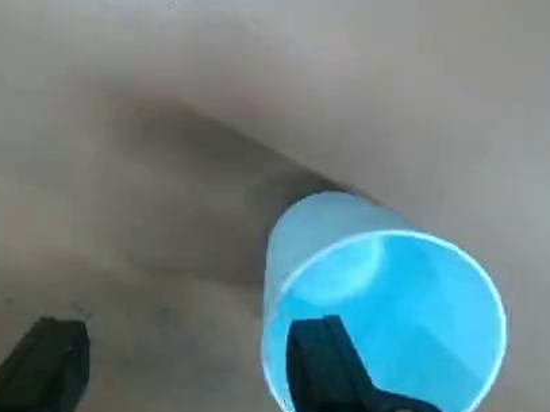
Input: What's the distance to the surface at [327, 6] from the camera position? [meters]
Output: 0.213 m
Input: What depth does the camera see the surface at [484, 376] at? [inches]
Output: 6.8 in
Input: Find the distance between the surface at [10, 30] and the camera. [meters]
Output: 0.199 m
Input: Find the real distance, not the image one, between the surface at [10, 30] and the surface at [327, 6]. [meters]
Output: 0.131 m
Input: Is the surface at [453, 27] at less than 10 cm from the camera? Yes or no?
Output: No
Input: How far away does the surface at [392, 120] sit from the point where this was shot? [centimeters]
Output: 23.1 cm
